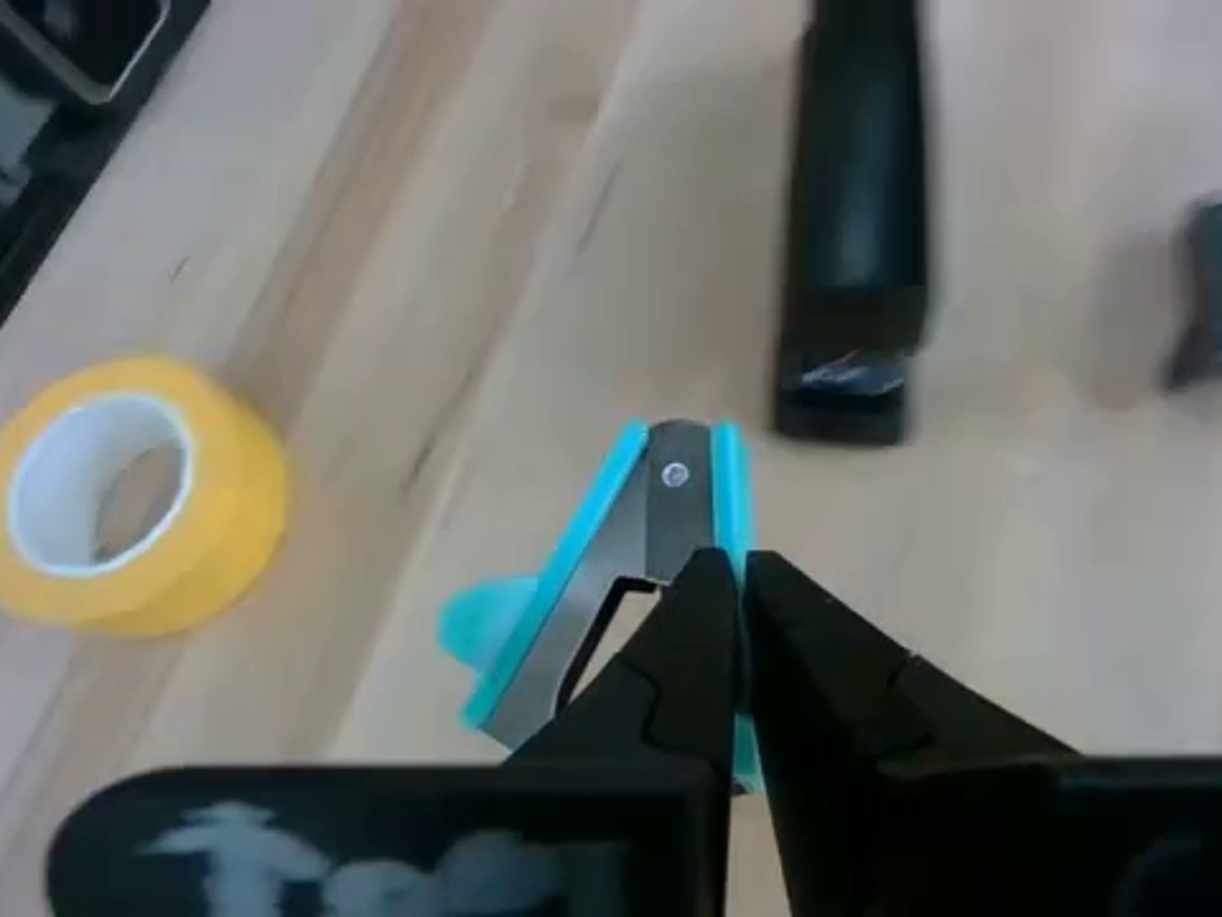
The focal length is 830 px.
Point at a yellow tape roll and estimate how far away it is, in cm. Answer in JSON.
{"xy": [128, 408], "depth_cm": 19.3}
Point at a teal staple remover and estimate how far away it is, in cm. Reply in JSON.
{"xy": [665, 508], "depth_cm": 10.5}
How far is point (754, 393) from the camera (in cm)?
19.9
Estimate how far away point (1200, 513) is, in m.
0.179
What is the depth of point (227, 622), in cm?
19.1
